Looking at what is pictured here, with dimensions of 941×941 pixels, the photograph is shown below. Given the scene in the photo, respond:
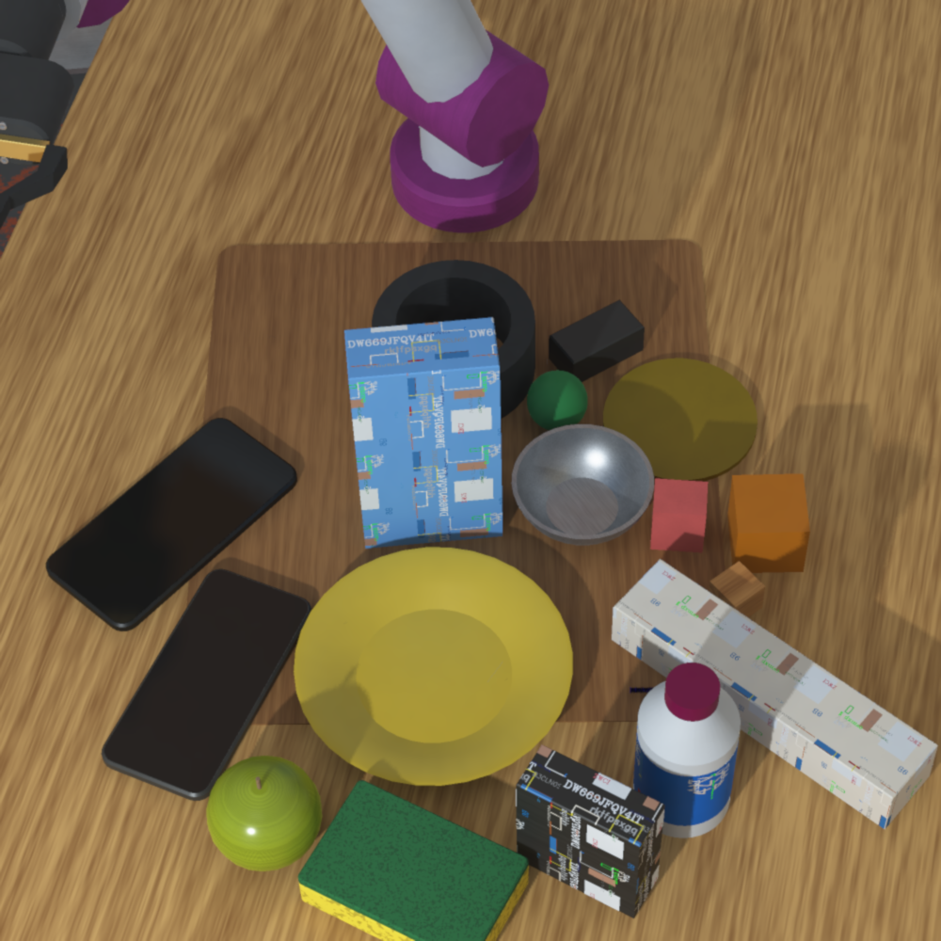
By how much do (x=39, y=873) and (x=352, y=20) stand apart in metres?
0.729

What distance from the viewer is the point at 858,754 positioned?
1343 mm

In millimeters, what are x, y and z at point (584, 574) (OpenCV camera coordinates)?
(72, 65, 1466)

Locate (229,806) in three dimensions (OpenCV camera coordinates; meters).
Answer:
(-0.136, 0.189, 1.312)

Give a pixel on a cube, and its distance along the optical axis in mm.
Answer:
(739, 589), 1428 mm

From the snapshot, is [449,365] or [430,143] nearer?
[449,365]

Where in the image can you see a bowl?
(582,484)

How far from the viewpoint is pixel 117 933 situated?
1329 millimetres

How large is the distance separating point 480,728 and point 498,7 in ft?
2.074

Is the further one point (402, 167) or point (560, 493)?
point (402, 167)

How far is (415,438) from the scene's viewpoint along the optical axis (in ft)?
4.572

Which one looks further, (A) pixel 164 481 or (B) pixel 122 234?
(B) pixel 122 234

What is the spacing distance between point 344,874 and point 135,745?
16.2 cm

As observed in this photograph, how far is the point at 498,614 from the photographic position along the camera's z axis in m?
1.440

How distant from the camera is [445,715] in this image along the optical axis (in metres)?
1.403

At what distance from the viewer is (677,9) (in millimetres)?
1770

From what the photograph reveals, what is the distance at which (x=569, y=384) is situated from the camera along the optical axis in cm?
150.8

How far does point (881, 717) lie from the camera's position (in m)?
1.357

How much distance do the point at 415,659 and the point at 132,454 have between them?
24.9cm
